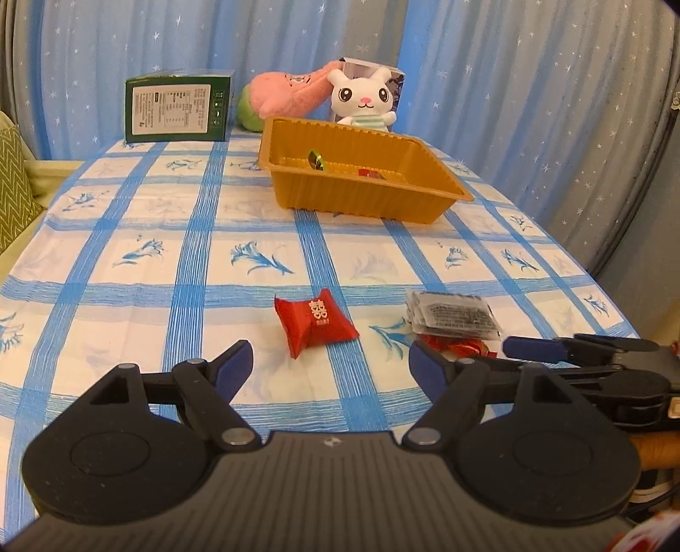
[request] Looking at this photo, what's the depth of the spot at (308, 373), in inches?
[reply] Depth: 8.5 inches.
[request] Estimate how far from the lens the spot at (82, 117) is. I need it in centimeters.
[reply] Estimated at 80.5 centimeters.
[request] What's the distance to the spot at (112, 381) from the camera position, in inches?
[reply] I'd say 2.9 inches.
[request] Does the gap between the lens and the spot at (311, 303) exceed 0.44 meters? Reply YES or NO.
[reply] NO
